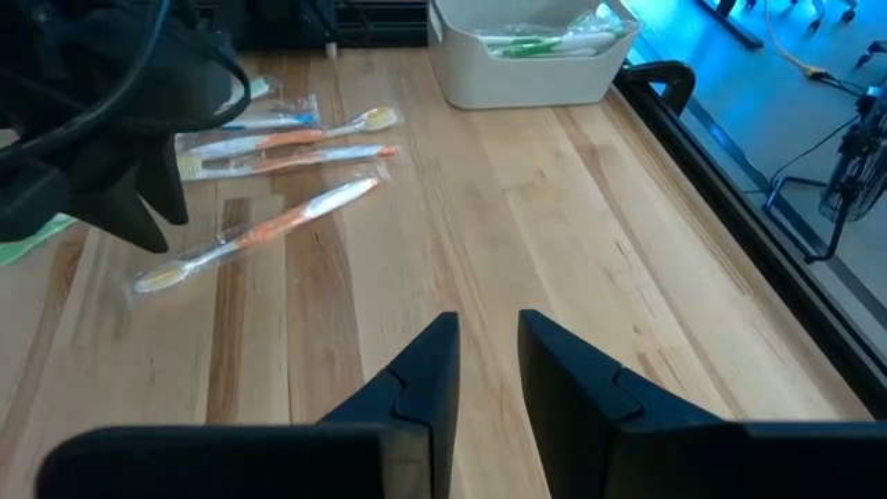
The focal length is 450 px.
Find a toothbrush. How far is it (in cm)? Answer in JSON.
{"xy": [380, 118], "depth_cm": 41.8}
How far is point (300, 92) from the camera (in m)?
0.439
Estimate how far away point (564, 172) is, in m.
0.408
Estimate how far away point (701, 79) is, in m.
2.292
